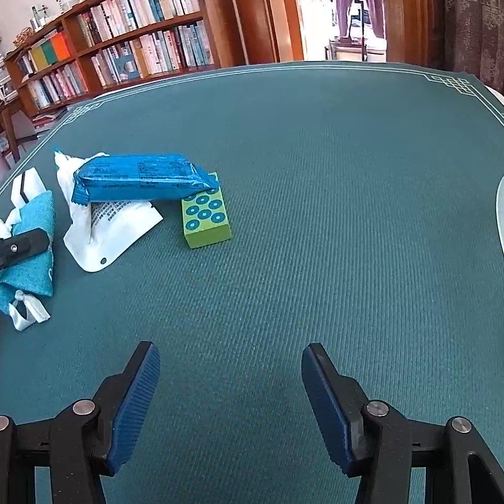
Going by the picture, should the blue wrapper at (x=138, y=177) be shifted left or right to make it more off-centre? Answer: Left
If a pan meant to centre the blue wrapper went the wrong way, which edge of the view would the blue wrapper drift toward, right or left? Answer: Left
